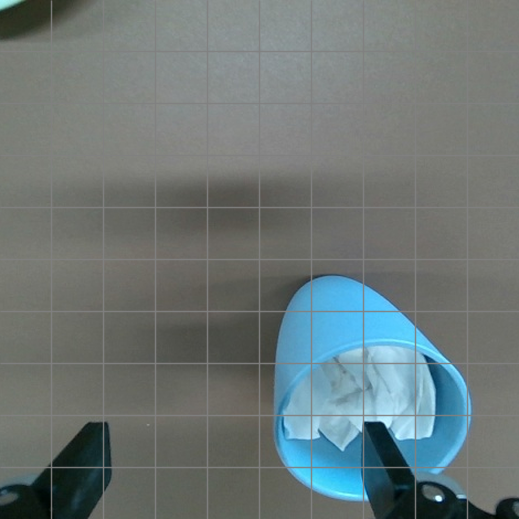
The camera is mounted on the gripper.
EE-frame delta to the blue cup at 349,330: right by 44 millimeters, up by 37 millimeters and forward by 10 millimeters
